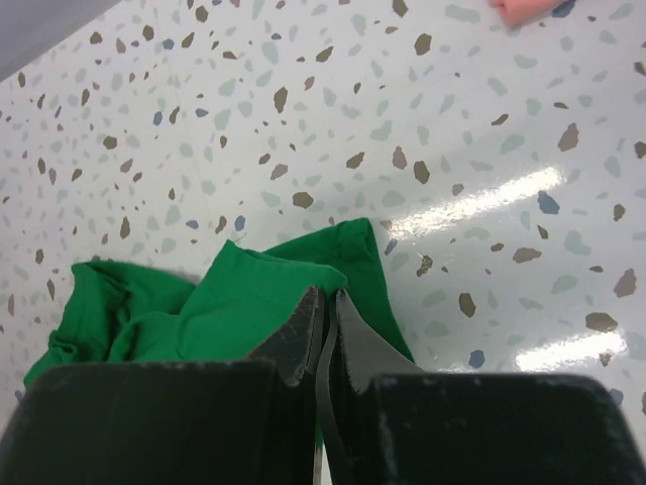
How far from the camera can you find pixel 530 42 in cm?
31.9

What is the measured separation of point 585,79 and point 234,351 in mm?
351

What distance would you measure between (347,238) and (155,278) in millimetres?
213

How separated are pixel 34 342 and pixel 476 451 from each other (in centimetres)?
60.7

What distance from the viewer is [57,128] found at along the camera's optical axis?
0.48 metres

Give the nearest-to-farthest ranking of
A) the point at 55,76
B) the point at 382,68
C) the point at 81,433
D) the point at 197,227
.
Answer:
1. the point at 81,433
2. the point at 382,68
3. the point at 197,227
4. the point at 55,76

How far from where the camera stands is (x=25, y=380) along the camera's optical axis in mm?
486

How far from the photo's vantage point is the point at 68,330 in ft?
1.42

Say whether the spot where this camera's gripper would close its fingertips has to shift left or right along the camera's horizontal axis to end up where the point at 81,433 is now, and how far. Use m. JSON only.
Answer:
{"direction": "left", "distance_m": 0.018}

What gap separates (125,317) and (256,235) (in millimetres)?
169

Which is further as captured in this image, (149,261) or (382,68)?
(149,261)

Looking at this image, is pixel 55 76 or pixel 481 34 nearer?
pixel 481 34

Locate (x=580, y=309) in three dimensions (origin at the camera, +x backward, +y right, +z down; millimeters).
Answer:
(-306, 194, 47)

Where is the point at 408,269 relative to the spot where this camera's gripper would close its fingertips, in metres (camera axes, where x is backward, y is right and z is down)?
(-0.199, 0.069, 0.000)

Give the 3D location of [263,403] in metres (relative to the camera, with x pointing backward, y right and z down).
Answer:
(-0.036, -0.006, 0.014)

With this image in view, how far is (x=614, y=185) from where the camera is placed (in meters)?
0.30

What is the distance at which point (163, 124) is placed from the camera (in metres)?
0.43

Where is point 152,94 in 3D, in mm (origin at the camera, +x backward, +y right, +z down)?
(-438, -198, -171)

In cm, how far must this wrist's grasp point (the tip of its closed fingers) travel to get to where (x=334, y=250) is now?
19.3

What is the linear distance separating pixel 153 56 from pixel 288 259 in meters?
0.29

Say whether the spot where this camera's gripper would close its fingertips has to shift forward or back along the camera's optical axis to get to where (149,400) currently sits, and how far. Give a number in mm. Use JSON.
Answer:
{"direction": "back", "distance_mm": 118}

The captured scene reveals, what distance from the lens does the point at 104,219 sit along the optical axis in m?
0.46

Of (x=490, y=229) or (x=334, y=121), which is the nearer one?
(x=490, y=229)

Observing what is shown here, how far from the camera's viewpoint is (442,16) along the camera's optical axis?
34.1 centimetres

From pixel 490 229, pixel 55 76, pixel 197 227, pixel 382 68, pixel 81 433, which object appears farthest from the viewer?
pixel 55 76

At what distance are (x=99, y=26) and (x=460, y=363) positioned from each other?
54.1 cm

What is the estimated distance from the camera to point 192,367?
3.4cm
